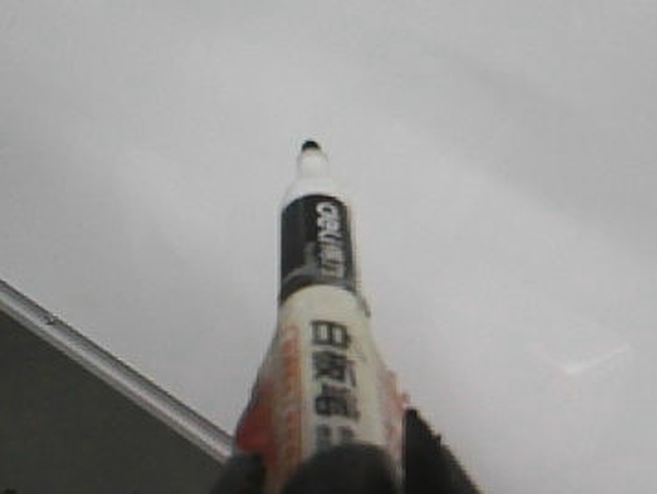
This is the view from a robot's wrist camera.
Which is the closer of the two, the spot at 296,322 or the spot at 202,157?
The spot at 296,322

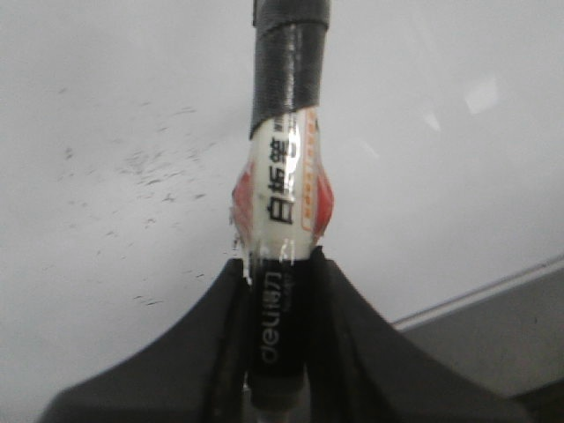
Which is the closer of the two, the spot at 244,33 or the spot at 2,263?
The spot at 244,33

